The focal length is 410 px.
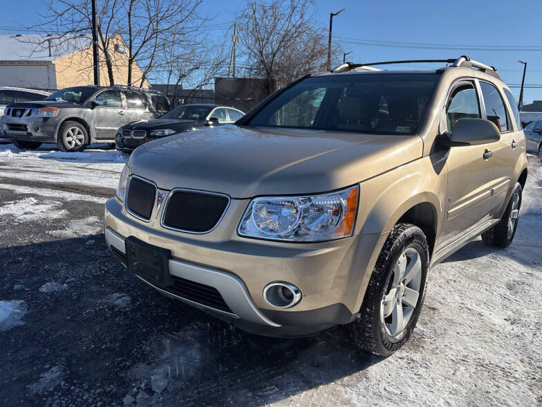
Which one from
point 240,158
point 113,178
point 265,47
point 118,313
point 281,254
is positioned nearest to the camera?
point 281,254

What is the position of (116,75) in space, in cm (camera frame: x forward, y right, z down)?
(2462, -928, -766)

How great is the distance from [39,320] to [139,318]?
64cm

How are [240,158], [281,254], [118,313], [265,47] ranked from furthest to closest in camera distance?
[265,47], [118,313], [240,158], [281,254]

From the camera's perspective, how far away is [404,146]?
2403 millimetres

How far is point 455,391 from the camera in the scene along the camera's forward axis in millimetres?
2188

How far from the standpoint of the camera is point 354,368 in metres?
2.35

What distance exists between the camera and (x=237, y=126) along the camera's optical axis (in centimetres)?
351

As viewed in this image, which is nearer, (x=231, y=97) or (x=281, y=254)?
(x=281, y=254)

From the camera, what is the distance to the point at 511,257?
4393 mm

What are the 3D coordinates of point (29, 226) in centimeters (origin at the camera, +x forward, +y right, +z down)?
(448, -264, 25)

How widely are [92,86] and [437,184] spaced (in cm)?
1133

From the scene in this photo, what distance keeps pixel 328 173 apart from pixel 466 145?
1308 mm

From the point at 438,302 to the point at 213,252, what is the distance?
208 centimetres

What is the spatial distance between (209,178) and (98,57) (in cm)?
1634

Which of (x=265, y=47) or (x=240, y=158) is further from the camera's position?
(x=265, y=47)

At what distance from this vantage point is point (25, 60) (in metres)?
36.3

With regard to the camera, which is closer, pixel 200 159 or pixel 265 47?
pixel 200 159

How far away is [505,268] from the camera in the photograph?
4042 millimetres

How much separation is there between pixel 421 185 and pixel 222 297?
1.31 meters

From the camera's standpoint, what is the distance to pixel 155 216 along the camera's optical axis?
228cm

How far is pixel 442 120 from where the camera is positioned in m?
2.86

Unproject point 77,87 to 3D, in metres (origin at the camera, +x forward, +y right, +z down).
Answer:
(11.55, -5.45, -3.26)
